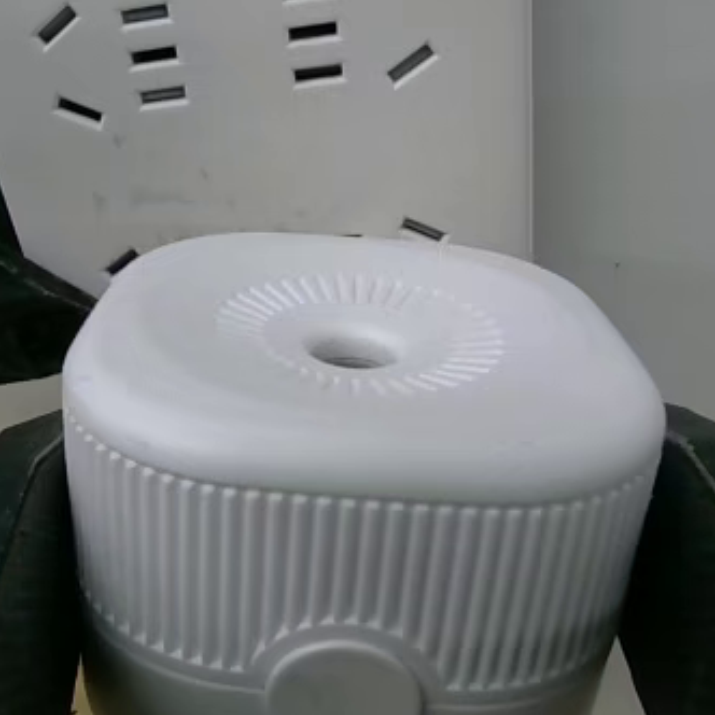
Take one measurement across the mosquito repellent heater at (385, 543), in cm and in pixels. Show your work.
Actual size ≈ 5.0 cm
Edges: (76, 543), (636, 543)
Size in the image = 636 - 76 = 560 px
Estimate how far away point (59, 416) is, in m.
0.089
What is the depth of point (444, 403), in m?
0.072
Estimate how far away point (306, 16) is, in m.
0.114
